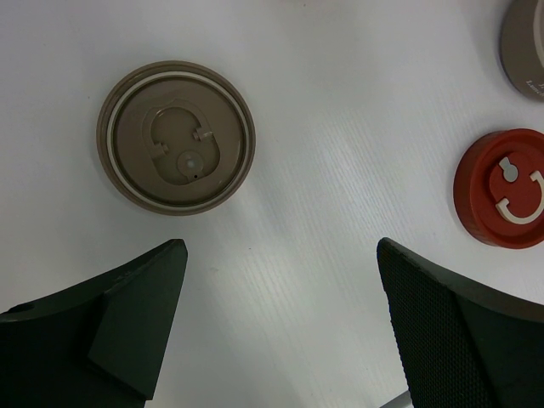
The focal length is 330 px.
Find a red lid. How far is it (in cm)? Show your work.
Pixel: (499, 182)
Edges: (498, 132), (498, 245)
Span in pixels = 245 - 132 = 113 px
Real span ~ 10.6 cm
Depth = focal length * real span / span in pixels = 330 * 10.6 / 113 = 31.0 cm
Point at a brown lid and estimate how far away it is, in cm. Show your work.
Pixel: (176, 131)
Edges: (97, 138), (254, 138)
Span in pixels = 254 - 97 = 157 px
Real span ~ 11.8 cm
Depth = focal length * real span / span in pixels = 330 * 11.8 / 157 = 24.8 cm
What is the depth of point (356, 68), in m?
0.29
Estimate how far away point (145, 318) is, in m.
0.11
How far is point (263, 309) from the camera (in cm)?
28.7
